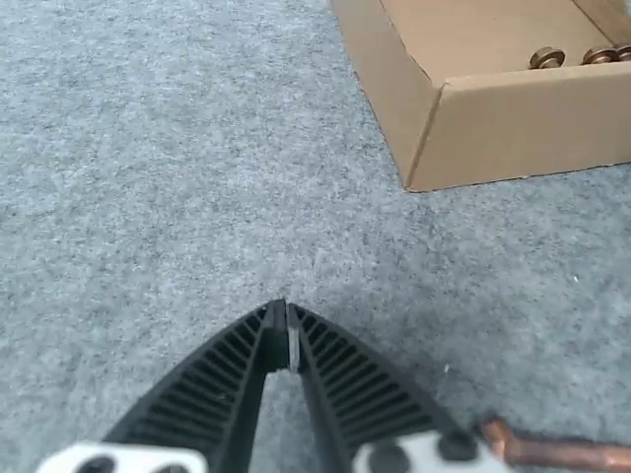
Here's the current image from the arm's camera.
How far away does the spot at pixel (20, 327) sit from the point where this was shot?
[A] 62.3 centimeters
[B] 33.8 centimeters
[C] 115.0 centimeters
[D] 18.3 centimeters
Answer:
[D] 18.3 centimeters
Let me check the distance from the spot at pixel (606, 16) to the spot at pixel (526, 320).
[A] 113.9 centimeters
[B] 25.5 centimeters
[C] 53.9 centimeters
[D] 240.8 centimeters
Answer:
[B] 25.5 centimeters
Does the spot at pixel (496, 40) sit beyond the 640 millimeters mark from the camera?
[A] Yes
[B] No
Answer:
[B] No
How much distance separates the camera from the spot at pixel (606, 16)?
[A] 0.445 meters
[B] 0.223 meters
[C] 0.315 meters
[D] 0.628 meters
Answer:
[C] 0.315 meters
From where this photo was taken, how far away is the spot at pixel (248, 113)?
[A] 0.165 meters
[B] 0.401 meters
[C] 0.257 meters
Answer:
[C] 0.257 meters
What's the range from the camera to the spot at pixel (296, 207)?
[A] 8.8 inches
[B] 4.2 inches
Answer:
[A] 8.8 inches
